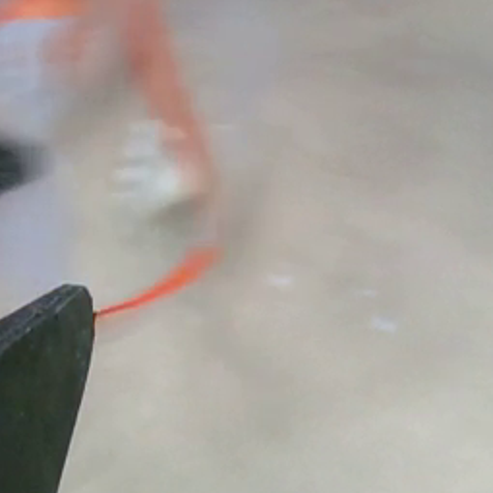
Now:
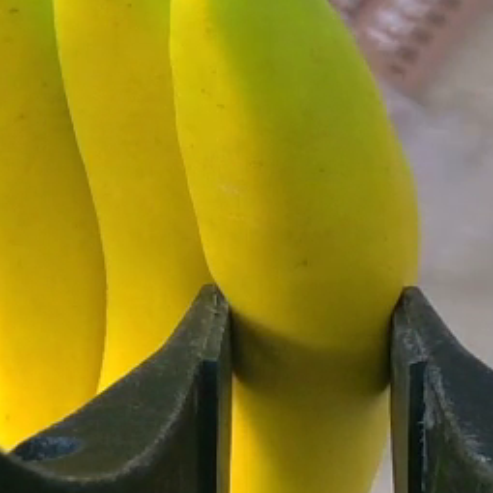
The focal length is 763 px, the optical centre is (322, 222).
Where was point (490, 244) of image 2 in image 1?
[428, 79]
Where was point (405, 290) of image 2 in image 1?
on the gripper
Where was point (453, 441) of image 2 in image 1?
on the gripper
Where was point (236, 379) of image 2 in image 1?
on the gripper
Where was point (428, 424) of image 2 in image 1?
on the gripper
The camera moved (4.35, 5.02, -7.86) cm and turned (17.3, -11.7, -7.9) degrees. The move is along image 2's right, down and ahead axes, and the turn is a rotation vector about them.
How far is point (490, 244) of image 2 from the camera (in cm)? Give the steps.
In image 1: (428, 79)
Lens distortion: small
Corrected for the turn = (428, 79) rotated by (-17.3, 11.7, 7.9) degrees = (597, 338)
Parallax in x = 597 - 490 = 107 px
Pixels from centre = 597 - 322 = 275 px
Depth = (focal length × move right - pixels from centre × move ahead) / parallax = (763 × 4.35 - 275 × (-7.86)) / 107 = (3319.05 - (-2161.5)) / 107 = 5480.55 / 107 = 51.2 cm
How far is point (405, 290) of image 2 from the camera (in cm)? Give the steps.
In image 1: it moves with the camera, so can't triangulate
Estimated depth ≈ 13.5 cm
